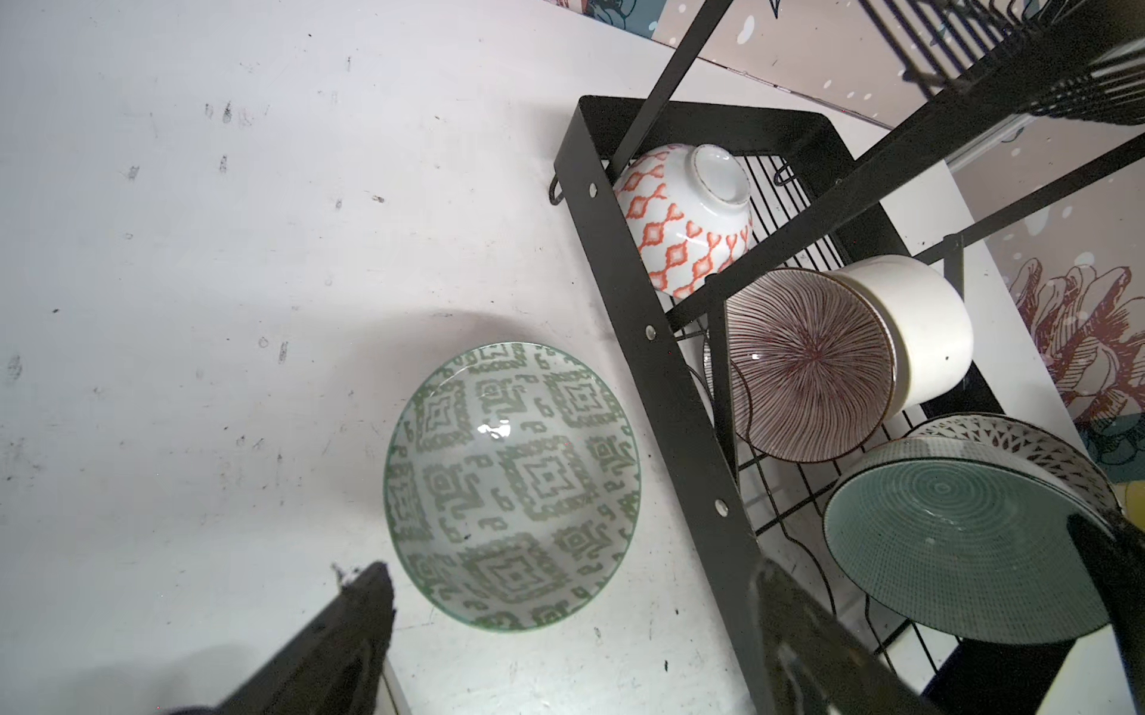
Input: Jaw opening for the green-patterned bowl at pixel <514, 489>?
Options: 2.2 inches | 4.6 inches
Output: 4.6 inches
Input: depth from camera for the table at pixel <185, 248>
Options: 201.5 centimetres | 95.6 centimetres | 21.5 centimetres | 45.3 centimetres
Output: 21.5 centimetres
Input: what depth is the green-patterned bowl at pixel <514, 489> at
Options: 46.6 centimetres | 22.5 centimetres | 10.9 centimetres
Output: 22.5 centimetres
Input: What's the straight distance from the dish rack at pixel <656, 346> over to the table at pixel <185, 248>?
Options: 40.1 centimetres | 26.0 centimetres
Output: 26.0 centimetres
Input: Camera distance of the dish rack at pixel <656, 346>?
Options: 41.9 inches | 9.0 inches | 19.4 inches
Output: 9.0 inches
